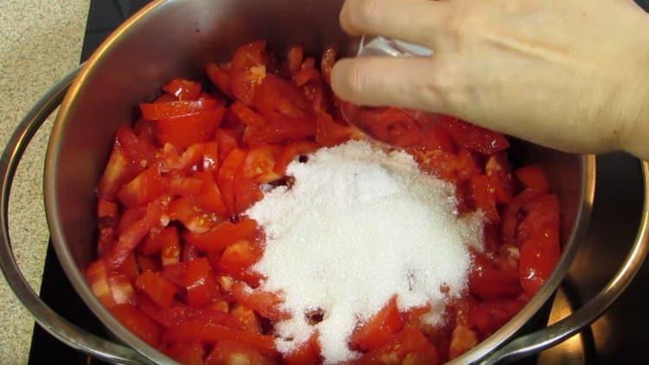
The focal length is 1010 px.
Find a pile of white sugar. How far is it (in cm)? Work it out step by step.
Position in the image: (359, 242)
Edge pixels: (262, 284), (456, 204)
Span in the image = √((456 − 262)² + (284 − 204)²) = 210 px
Actual span ≈ 9.5 cm
Distance from the camera = focal length × actual span ÷ span in the image = 1010 × 9.5 ÷ 210 = 45.7 cm
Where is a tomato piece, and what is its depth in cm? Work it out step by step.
Position in the image: (219, 336)
Edge pixels: (167, 329), (273, 343)
Span in the image = √((273 − 167)² + (343 − 329)²) = 107 px
Actual span ≈ 4.7 cm
Distance from the camera = focal length × actual span ÷ span in the image = 1010 × 4.7 ÷ 107 = 44.4 cm
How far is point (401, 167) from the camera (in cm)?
47.9
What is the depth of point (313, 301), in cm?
45.0
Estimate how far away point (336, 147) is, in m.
0.49
